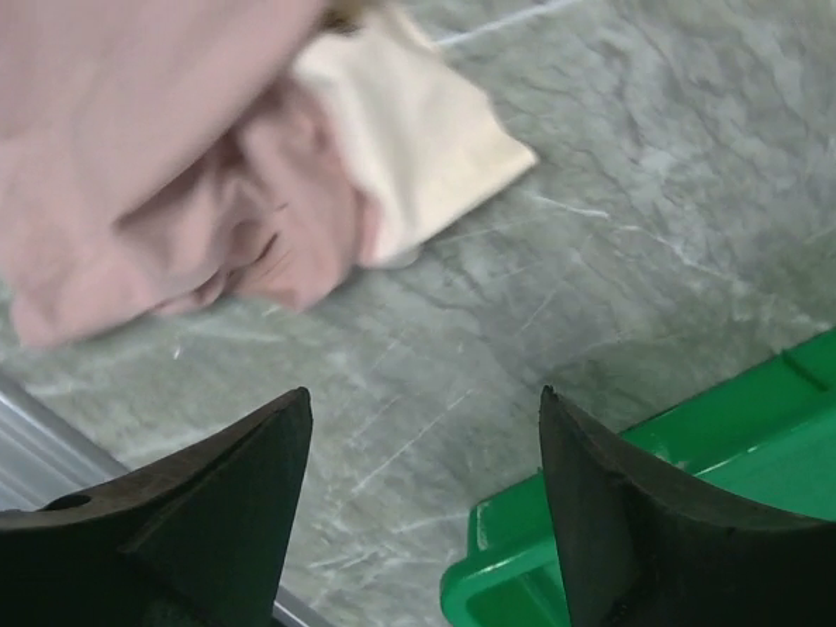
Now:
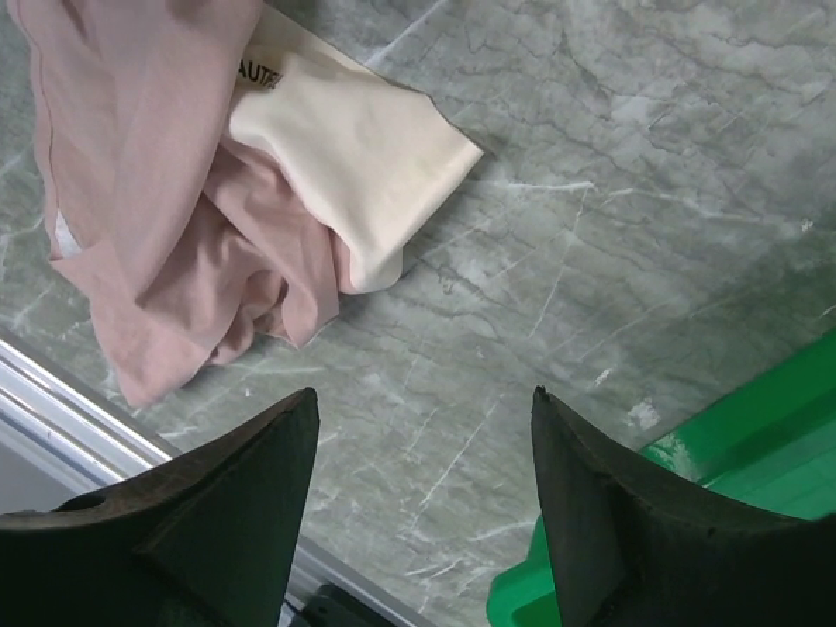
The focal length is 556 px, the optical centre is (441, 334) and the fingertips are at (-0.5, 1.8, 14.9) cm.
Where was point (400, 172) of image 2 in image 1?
[454, 158]
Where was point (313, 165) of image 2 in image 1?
[376, 125]
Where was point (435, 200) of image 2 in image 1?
[483, 194]
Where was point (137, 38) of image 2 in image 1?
out of view
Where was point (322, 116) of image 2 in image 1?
[396, 81]
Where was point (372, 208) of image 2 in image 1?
[419, 186]
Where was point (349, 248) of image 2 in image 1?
[388, 219]
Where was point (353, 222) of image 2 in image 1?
[401, 195]
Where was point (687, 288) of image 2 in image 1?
[654, 319]
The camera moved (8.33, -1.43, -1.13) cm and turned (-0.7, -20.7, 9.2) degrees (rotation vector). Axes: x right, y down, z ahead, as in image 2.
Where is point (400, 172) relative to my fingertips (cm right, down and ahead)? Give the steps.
In image 1: (454, 158)
Lens distortion: small
Without the rotation = (454, 158) rotated by (0.7, 20.7, -9.2) degrees = (633, 121)
Parallax in x = 633 - 400 = 233 px
Pixels from centre = 633 - 441 = 192 px
Depth = (focal length × move right - pixels from centre × move ahead) / parallax = (556 × 8.33 - 192 × (-1.13)) / 233 = (4631.48 - (-216.96)) / 233 = 4848.44 / 233 = 20.8 cm
Right of the camera = (x - centre x) × depth / focal length = (400 - 441) × 20.8 / 556 = -1.5 cm
Down from the camera = (y - centre y) × depth / focal length = (172 - 334) × 20.8 / 556 = -6.1 cm
Offset = (right, down, depth) - fingertips = (-1.5, -6.1, 20.8) - (-0.5, 1.8, 14.9) = (-1.0, -7.9, 5.9) cm
If I closed now, would that point be between the fingertips? no
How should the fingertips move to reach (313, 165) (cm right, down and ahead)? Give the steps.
In image 1: (376, 125)
Lens distortion: small
Without the rotation = (376, 125) rotated by (0.7, 20.7, -9.2) degrees = (545, 111)
Parallax in x = 545 - 313 = 232 px
Pixels from centre = 545 - 441 = 104 px
Depth = (focal length × move right - pixels from centre × move ahead) / parallax = (556 × 8.33 - 104 × (-1.13)) / 232 = (4631.48 - (-117.52)) / 232 = 4749 / 232 = 20.5 cm
Right of the camera = (x - centre x) × depth / focal length = (313 - 441) × 20.5 / 556 = -4.7 cm
Down from the camera = (y - centre y) × depth / focal length = (165 - 334) × 20.5 / 556 = -6.2 cm
Offset = (right, down, depth) - fingertips = (-4.7, -6.2, 20.5) - (-0.5, 1.8, 14.9) = (-4.2, -8.0, 5.6) cm
If I closed now, would that point be between the fingertips? no
